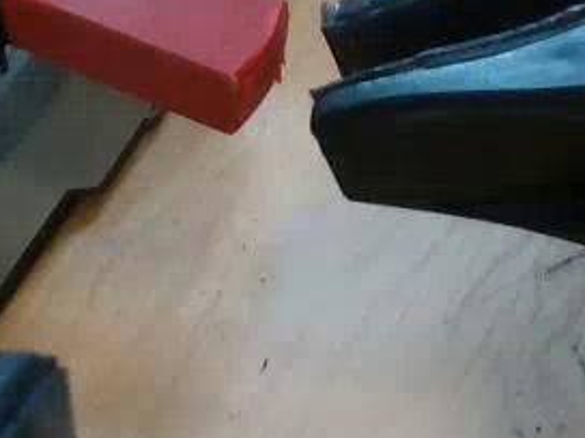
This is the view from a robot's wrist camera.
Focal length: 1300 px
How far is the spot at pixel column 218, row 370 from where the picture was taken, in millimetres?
About 352 mm
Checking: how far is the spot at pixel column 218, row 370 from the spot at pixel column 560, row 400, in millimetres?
About 91 mm
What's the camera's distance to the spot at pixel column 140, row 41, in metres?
About 0.216 m
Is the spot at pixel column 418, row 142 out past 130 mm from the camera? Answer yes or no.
Yes
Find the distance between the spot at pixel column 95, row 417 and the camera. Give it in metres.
About 0.344 m
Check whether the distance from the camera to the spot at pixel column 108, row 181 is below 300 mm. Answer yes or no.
No
